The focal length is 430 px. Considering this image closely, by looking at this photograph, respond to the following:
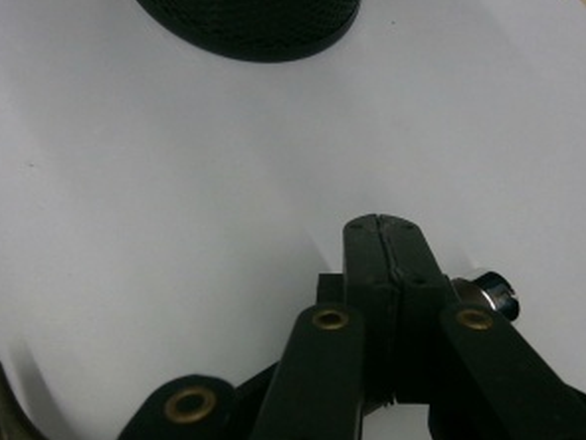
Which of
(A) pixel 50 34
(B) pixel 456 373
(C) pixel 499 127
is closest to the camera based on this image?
(B) pixel 456 373

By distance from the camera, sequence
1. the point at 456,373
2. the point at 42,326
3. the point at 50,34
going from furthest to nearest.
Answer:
the point at 50,34 > the point at 42,326 > the point at 456,373

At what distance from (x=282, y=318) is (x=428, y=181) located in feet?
0.217

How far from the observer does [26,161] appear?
0.117 metres

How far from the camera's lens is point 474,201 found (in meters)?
0.139

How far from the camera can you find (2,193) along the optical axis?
11.4cm

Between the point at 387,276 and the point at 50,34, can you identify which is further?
the point at 50,34

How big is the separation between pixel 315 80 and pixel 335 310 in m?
0.096

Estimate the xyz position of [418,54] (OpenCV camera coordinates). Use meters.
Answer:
(0.048, -0.062, 0.159)

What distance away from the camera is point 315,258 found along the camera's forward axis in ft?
0.399

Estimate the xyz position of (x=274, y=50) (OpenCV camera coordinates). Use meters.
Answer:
(-0.006, -0.054, 0.139)

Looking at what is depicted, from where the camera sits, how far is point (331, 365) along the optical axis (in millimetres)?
58

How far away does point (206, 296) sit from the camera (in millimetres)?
113

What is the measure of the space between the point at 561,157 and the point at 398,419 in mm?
116

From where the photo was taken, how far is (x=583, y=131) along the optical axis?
0.162 meters

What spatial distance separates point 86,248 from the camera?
4.41 inches

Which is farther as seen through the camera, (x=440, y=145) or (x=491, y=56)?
(x=491, y=56)

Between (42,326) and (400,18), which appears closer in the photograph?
(42,326)

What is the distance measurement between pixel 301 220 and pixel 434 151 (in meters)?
0.055

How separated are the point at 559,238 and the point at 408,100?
7.2cm

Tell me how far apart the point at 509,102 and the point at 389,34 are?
53mm

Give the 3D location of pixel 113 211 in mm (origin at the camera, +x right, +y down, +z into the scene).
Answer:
(-46, -2, 117)

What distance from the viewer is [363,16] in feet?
0.524
